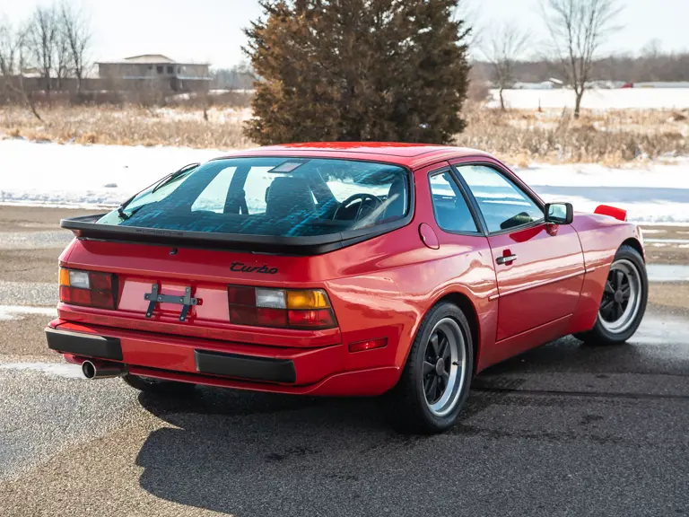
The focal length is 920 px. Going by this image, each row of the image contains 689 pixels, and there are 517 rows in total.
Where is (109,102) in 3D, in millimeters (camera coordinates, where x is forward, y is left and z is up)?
(57625, 14677, 9738)

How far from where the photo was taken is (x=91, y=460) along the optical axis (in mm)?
4105

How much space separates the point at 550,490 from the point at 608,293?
9.33 feet

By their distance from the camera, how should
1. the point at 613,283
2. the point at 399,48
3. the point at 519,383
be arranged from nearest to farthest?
the point at 519,383, the point at 613,283, the point at 399,48

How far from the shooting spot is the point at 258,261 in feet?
12.9

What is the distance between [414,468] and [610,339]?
9.12 feet

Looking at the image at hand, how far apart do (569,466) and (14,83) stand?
196 feet

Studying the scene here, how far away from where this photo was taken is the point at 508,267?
4.95 meters

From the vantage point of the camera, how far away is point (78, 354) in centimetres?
434

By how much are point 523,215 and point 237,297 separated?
2.12m

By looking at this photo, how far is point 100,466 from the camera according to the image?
4.04 m

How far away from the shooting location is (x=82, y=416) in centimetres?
472

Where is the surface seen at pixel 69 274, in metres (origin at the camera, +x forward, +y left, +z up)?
(4.38, 1.31, -0.07)

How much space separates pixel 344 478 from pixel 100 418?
58.1 inches

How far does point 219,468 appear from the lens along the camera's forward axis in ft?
13.2

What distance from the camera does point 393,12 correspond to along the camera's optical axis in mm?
18719

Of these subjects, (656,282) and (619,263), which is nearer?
(619,263)

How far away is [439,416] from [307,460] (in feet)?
2.37

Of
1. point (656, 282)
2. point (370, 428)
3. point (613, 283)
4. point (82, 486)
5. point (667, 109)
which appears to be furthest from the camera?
point (667, 109)

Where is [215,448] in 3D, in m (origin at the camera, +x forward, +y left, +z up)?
(4.26, 0.60, -0.88)

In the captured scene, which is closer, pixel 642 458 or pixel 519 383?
pixel 642 458

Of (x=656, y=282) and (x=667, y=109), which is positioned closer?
(x=656, y=282)

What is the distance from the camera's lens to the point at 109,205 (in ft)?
50.5
